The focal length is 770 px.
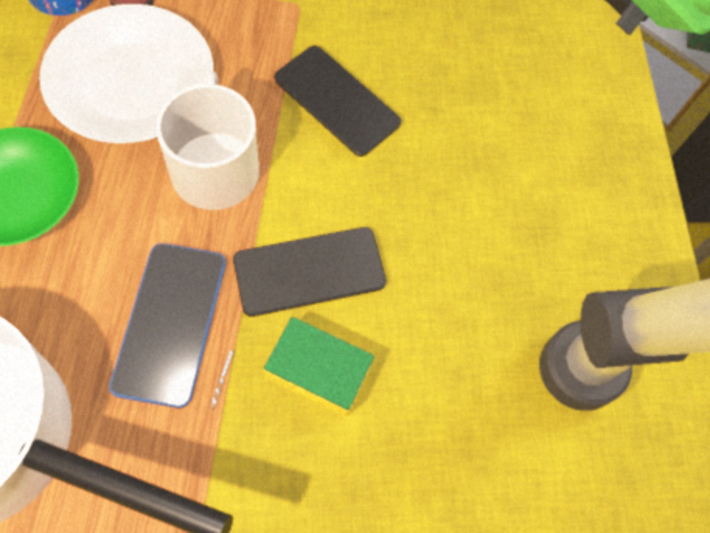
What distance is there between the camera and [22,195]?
772 millimetres

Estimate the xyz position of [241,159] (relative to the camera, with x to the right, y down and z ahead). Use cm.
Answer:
(-10.6, -10.1, 72.1)

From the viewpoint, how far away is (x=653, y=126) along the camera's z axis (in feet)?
2.834

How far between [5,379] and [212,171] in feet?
0.861

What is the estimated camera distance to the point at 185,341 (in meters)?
0.723

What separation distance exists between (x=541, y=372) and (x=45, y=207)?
1.676ft

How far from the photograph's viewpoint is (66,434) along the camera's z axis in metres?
0.679

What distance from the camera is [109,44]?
846 millimetres

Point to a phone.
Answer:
(337, 100)

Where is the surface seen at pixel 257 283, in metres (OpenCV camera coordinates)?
(-0.095, 0.016, 0.749)

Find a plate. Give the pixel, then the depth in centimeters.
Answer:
[121, 70], 83.6 centimeters

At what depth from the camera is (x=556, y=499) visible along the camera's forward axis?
0.701 m

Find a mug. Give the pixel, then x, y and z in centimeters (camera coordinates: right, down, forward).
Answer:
(208, 139), at (-15.4, -13.5, 81.1)

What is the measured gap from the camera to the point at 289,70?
846 millimetres

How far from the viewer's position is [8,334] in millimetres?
670
